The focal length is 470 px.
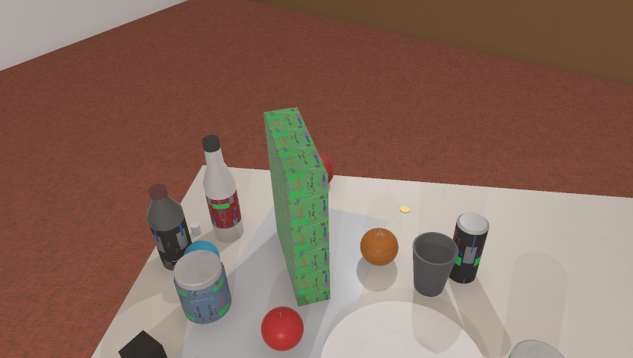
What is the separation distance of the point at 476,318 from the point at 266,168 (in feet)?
5.80

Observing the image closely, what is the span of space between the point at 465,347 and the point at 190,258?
46.5 cm

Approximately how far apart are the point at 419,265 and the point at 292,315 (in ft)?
0.75

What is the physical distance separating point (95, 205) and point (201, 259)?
1.72m

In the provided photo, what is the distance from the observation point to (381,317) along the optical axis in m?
0.80

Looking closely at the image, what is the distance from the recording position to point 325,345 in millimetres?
749

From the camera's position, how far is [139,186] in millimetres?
2379

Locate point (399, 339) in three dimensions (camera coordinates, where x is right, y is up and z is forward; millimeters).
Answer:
(136, -262, 772)

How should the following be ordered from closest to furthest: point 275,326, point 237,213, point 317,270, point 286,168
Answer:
point 286,168
point 275,326
point 317,270
point 237,213

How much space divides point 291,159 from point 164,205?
10.80 inches

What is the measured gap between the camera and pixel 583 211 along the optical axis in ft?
3.28

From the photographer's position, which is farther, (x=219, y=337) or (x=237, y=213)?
(x=237, y=213)

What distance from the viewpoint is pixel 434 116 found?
2.81 metres

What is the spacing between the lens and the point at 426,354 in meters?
0.75

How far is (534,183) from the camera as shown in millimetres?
2305

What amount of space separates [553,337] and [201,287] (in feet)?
1.89

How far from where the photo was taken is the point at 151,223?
0.83m

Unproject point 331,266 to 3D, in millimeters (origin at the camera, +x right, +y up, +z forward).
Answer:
(28, -167, 902)

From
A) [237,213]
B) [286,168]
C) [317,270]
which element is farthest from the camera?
[237,213]

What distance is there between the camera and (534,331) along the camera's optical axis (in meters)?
0.78

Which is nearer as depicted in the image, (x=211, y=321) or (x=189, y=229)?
(x=211, y=321)

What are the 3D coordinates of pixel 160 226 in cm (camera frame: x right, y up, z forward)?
(-27.5, -8.3, 83.3)

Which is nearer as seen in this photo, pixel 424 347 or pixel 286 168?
pixel 286 168
